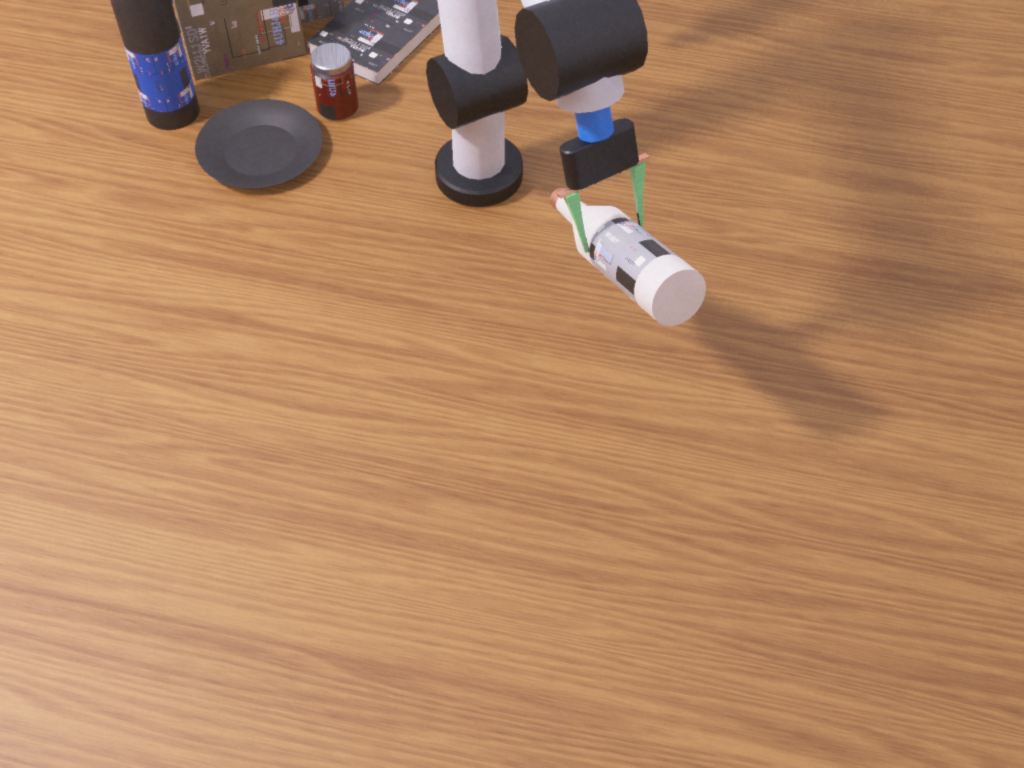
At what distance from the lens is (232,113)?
2.035 meters

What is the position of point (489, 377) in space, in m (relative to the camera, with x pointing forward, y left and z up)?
(1.747, 0.032, 0.009)

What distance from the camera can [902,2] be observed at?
2235mm

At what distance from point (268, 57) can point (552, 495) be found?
0.976 metres

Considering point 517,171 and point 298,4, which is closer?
point 517,171

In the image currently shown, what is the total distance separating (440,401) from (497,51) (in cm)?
50.5

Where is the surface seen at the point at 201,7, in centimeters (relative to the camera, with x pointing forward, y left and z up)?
(199.8, 50.0, 60.7)

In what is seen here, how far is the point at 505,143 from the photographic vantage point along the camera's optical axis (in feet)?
6.464

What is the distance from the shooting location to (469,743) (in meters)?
1.442

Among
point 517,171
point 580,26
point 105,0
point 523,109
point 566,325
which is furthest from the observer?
point 105,0

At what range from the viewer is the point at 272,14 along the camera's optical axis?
2.056m

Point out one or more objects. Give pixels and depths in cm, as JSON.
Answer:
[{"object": "jar", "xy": [334, 81], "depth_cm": 197.7}, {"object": "plate", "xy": [258, 143], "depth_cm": 201.2}]

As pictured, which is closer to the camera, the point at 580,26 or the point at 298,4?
the point at 580,26

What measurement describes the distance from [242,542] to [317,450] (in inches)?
6.42

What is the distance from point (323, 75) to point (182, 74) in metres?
0.223

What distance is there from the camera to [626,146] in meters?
1.498

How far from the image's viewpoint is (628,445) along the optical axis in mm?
1682

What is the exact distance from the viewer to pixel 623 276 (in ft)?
4.956
